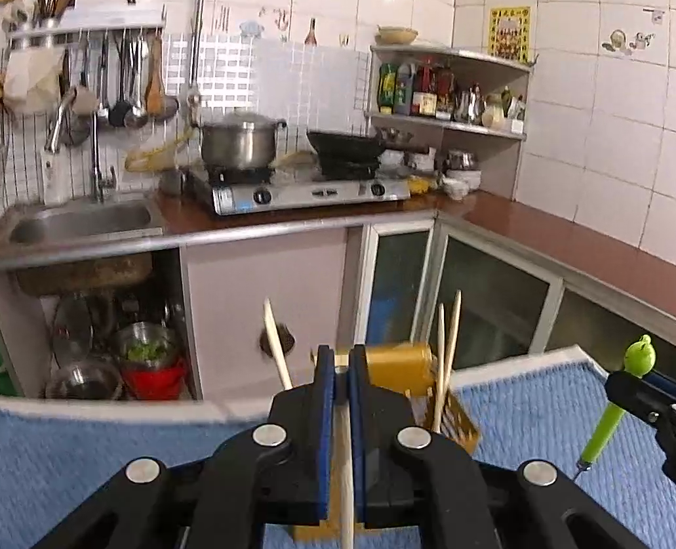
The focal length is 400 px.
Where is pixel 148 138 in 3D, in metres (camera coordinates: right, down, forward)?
(-0.698, -0.493, 1.315)

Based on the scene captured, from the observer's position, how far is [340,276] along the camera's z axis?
4.679 feet

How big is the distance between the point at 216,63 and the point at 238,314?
95.3 cm

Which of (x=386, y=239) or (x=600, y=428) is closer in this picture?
(x=600, y=428)

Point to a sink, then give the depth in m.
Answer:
[84, 224], 1.028 m

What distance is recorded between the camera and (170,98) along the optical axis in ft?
4.237

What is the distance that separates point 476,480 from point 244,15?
1.694 m

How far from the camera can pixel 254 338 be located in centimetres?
132.7

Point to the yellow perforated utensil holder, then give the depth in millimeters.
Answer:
(405, 366), 347 millimeters

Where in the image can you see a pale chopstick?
(345, 548)

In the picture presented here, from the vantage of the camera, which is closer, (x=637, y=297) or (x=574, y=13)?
(x=637, y=297)

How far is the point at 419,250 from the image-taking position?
1.489m

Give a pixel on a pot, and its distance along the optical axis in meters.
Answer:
(242, 142), 1.162 meters

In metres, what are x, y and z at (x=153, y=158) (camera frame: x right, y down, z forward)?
(-0.681, -0.423, 1.343)

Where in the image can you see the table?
[77,412]

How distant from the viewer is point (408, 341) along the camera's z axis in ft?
5.532

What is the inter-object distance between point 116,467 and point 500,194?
6.207ft

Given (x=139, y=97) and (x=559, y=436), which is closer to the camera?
(x=559, y=436)

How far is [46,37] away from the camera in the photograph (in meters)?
0.918

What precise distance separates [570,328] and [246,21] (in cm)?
160.0

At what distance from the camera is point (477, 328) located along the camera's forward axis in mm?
1419

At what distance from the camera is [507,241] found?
1205 millimetres
